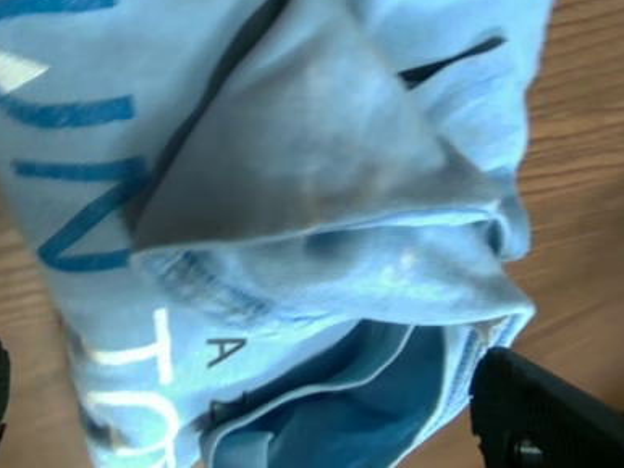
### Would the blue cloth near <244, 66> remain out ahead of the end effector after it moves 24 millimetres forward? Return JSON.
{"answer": true}

